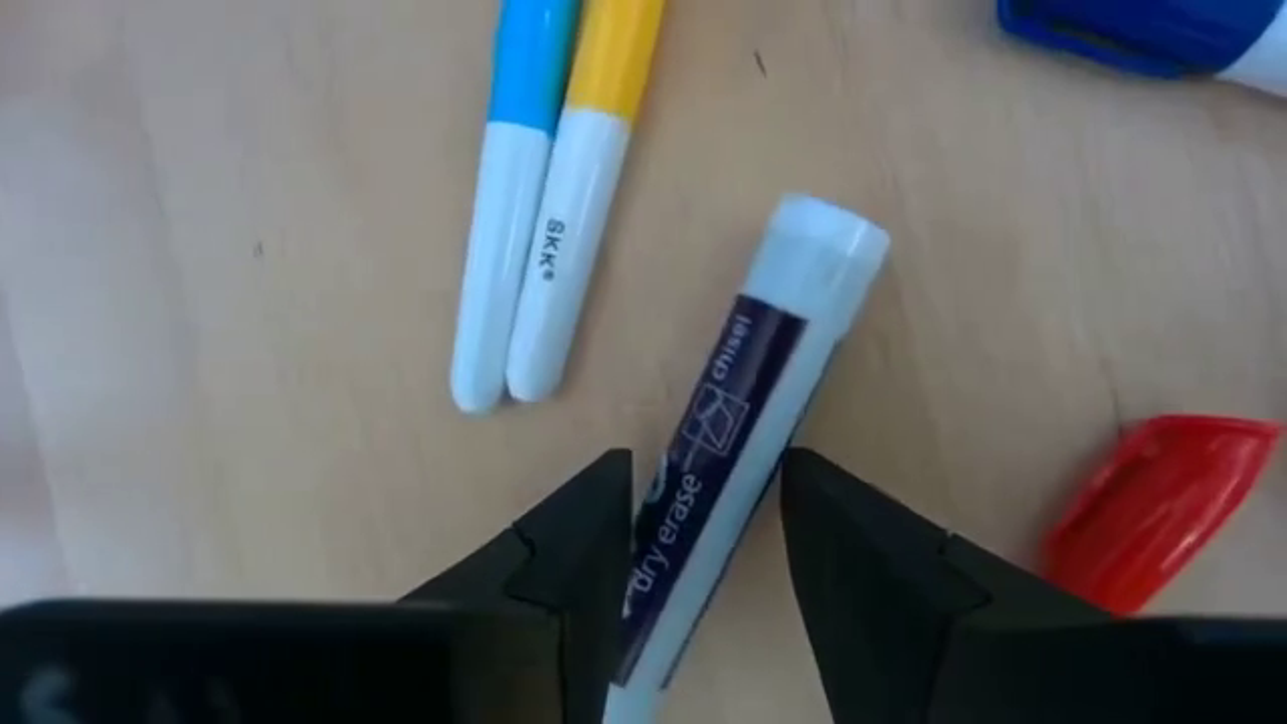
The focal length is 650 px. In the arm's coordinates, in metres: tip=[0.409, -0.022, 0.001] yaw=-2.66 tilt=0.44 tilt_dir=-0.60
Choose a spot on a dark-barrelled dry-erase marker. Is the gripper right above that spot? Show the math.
Dark-barrelled dry-erase marker: at (734, 433)
Where the gripper would land: (709, 481)
Error right in the image ≈ 0.006 m
Error up in the image ≈ 0.009 m
Image right, in the arm's axes = (cos(yaw), sin(yaw)) = (cos(-2.66), sin(-2.66)) = (-0.886, -0.463)
Image up, in the arm's axes = (-sin(yaw), cos(yaw)) = (0.463, -0.886)
Move = error right × image right + error up × image up = 0.006 × (-0.886, -0.463) + 0.009 × (0.463, -0.886) = (-0.001, -0.011) m
New position = tip + move = (0.409, -0.022) + (-0.001, -0.011) = (0.408, -0.033) m
Distance to move = √((-0.001)² + (-0.011)²) = 0.011 m
Lined up (within 0.02 m)? 0.011 < 0.02, so yes
